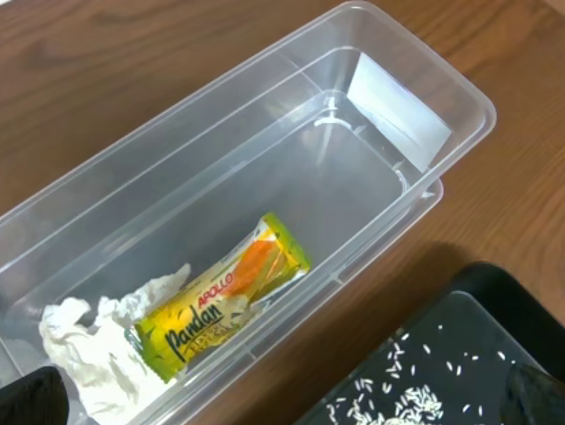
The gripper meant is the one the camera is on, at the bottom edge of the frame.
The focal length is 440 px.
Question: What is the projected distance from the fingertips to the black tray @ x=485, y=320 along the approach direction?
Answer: About 0.202 meters.

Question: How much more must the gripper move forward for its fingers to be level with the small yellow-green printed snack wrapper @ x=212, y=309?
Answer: About 0.186 meters.

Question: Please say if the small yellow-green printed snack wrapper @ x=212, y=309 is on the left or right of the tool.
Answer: Left.

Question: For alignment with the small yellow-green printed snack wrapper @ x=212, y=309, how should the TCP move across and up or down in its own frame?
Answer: Left 0.045 meters, down 0.096 meters.

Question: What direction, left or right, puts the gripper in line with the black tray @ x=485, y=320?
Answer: Right.

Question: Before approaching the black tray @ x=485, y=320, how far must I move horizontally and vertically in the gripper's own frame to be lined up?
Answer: Right 0.153 meters, down 0.115 meters.

